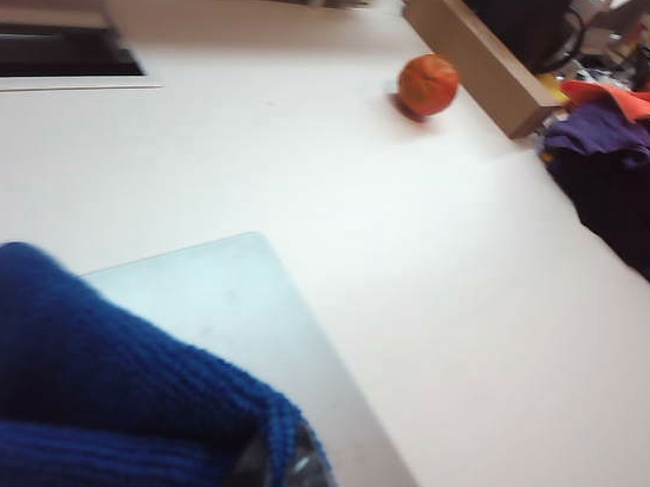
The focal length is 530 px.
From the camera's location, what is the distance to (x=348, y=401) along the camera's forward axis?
1.191 ft

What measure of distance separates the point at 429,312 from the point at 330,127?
0.778ft

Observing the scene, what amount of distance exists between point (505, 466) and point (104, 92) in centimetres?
44.5

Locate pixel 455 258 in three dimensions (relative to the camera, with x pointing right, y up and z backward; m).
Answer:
(0.136, -0.015, -0.557)

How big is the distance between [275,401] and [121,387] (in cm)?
4.5

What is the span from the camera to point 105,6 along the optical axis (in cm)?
51.4

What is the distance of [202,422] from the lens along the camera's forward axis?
0.117 metres

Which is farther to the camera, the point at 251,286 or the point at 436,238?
the point at 436,238

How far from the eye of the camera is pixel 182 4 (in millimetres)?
597

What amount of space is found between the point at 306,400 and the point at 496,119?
0.622m

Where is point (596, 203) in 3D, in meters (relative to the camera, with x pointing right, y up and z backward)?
(0.389, 0.057, -0.765)

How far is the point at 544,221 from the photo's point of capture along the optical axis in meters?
0.706

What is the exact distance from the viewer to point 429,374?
44.2 centimetres

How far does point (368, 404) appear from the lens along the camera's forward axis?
14.53 inches

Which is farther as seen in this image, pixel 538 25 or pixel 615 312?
pixel 538 25

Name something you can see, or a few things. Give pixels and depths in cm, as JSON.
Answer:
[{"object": "long cardboard box", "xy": [480, 56], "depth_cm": 82.0}]

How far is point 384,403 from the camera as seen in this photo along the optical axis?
40.2cm

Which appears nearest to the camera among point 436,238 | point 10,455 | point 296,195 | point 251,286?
point 10,455
